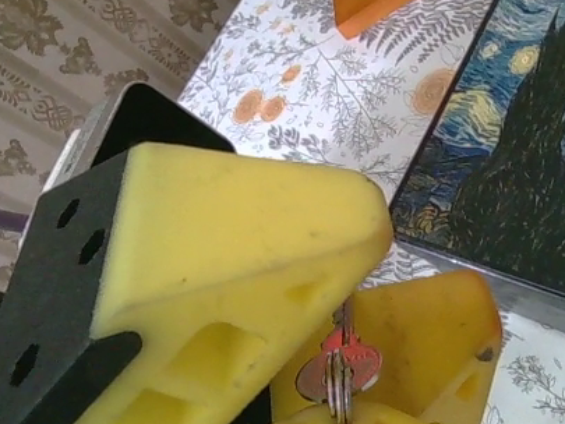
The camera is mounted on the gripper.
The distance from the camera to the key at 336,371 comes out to 8.9 centimeters.
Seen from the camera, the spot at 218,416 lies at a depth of 7.5 centimeters.
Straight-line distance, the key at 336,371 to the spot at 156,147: 4.5 centimeters.
